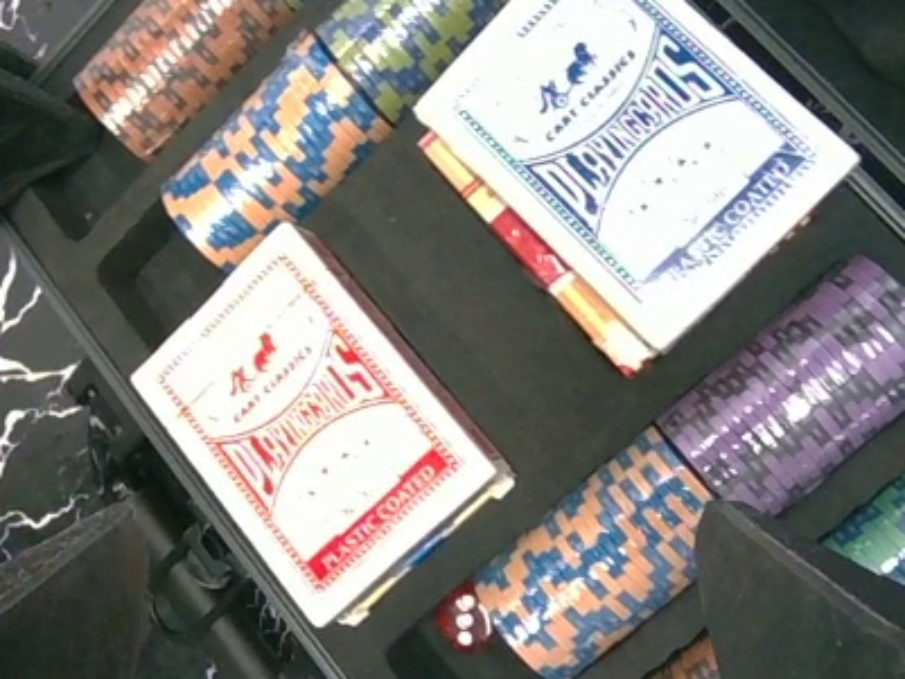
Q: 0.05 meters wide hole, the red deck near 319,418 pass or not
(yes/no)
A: No.
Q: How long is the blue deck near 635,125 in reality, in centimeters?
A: 9
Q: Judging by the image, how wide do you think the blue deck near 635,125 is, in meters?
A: 0.06
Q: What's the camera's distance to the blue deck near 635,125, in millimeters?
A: 242
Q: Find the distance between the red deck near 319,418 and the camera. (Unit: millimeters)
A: 260
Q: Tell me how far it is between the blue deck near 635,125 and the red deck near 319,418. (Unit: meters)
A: 0.11
